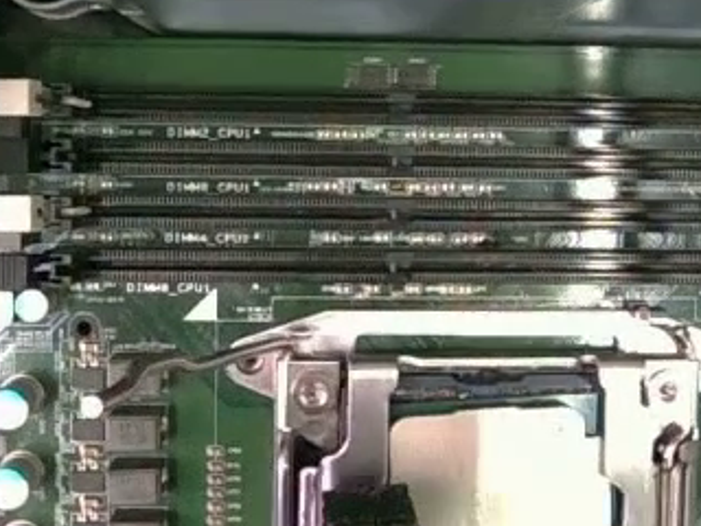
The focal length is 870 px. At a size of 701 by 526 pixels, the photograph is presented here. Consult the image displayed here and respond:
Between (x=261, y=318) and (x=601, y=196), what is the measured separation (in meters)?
0.071

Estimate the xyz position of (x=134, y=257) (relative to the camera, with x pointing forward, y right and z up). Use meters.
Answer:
(0.167, -0.042, 0.001)

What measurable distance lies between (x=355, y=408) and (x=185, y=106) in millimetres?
66

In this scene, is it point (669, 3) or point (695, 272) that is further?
point (695, 272)

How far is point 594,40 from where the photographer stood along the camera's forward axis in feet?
0.561

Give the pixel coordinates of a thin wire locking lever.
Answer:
(158, 362)

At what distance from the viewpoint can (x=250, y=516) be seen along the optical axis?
17.6cm

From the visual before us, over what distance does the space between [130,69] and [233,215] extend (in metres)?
0.035

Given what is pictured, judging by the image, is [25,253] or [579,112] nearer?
[25,253]

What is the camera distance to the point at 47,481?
0.172 m

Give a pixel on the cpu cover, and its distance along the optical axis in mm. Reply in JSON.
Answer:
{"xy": [349, 424], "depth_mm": 168}

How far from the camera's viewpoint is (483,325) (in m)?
0.175

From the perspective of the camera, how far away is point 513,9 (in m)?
0.147

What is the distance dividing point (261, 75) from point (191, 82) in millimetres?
14

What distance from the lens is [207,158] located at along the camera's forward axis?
6.55 inches

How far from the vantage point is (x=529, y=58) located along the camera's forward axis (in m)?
0.170

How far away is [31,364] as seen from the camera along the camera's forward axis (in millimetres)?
169

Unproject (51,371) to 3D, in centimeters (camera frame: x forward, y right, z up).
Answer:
(17.0, -5.8, -2.1)
